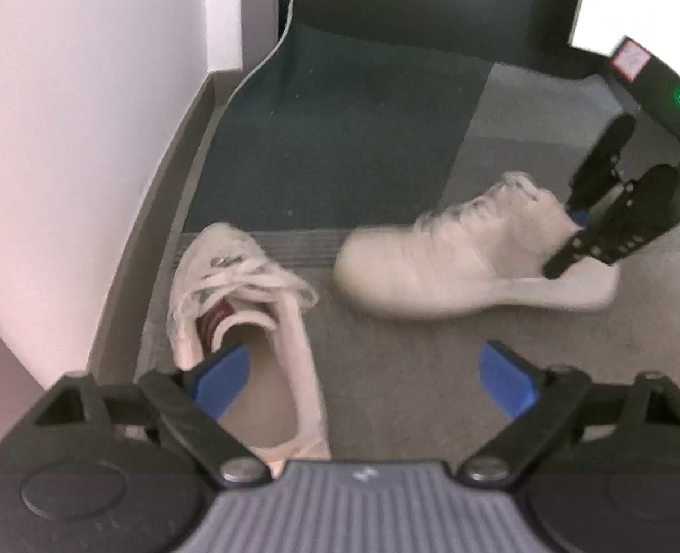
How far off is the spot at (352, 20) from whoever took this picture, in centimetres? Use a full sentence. The spot at (352, 20) has a depth from the camera of 82.7 cm.
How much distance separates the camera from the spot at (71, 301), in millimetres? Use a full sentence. The camera is separated from the spot at (71, 301) by 304 mm.
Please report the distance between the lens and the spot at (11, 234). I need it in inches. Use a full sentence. The estimated depth of the spot at (11, 234) from the camera is 8.6 in.
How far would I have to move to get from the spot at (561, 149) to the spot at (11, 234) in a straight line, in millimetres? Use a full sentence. Going straight from the spot at (561, 149) to the spot at (11, 234) covers 791 mm.
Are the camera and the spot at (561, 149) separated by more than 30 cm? yes
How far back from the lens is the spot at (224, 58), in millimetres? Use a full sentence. Relative to the camera, the spot at (224, 58) sits at a depth of 686 mm.
